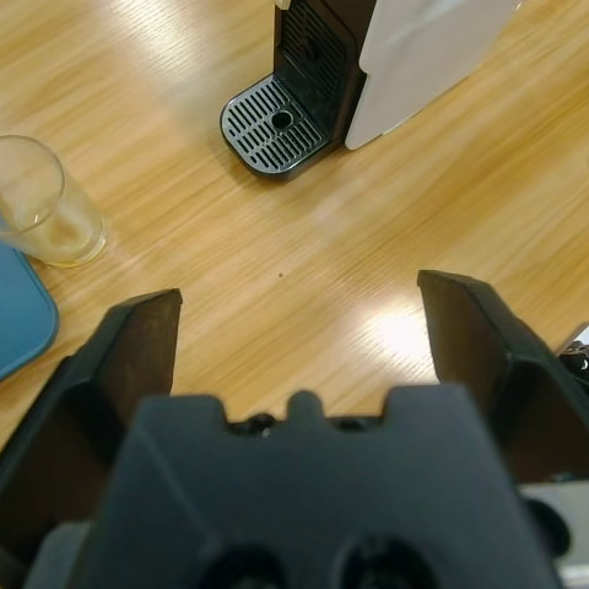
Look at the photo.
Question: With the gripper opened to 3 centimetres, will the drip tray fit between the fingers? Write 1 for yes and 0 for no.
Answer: 0

